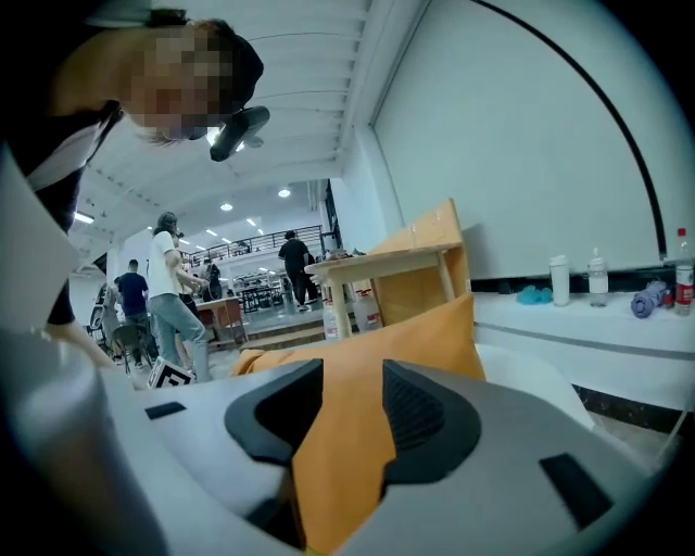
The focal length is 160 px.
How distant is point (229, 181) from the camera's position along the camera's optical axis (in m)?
2.32

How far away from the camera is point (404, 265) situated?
0.78 meters

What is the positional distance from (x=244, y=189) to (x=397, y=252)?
3.25 meters

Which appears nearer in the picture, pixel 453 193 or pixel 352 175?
pixel 453 193

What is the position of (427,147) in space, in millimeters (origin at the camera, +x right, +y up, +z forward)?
(626, 1074, 1017)

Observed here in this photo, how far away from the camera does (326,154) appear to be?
8.118 ft

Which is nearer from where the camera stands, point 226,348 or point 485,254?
point 485,254

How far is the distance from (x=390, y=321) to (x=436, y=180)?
1472mm

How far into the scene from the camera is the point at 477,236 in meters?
0.86

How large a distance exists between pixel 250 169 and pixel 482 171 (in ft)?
10.82

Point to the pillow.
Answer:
(413, 348)

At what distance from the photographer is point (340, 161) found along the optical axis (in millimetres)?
2558

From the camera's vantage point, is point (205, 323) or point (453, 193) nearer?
point (453, 193)

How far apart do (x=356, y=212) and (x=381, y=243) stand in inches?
39.15

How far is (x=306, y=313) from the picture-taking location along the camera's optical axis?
110.46 inches

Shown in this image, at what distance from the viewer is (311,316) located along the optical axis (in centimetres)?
252.8

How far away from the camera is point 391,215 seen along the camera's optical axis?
5.372ft

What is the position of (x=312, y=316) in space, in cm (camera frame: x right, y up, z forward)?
(-57.3, -54.9, 251.4)
